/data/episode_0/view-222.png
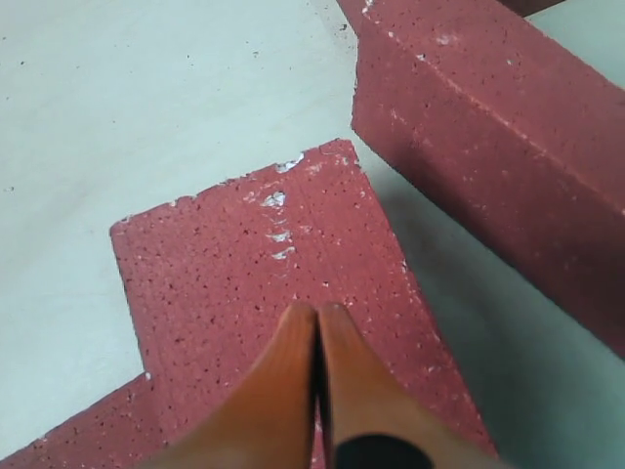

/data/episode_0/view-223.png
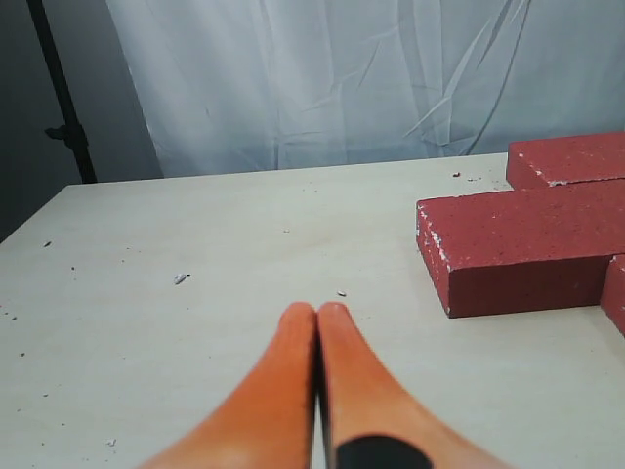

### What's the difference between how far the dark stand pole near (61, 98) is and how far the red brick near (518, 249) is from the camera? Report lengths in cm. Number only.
35

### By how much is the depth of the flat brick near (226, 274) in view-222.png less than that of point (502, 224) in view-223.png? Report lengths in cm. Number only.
21

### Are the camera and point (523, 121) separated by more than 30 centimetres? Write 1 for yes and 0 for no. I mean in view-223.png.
1

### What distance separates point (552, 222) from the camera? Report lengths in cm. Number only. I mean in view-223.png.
42

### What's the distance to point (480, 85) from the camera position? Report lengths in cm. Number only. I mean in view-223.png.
71

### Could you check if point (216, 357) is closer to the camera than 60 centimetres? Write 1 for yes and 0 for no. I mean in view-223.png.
1

